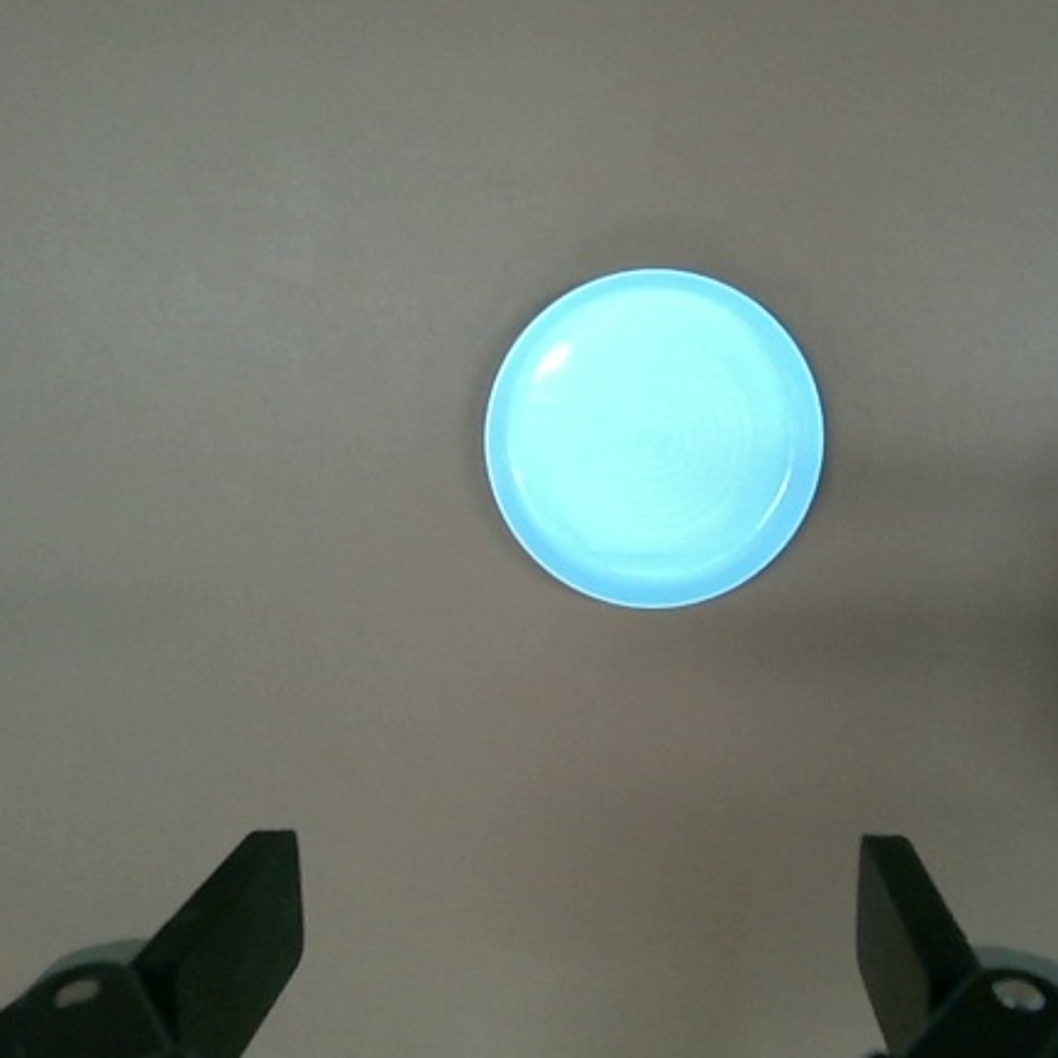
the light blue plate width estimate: 18.5 cm
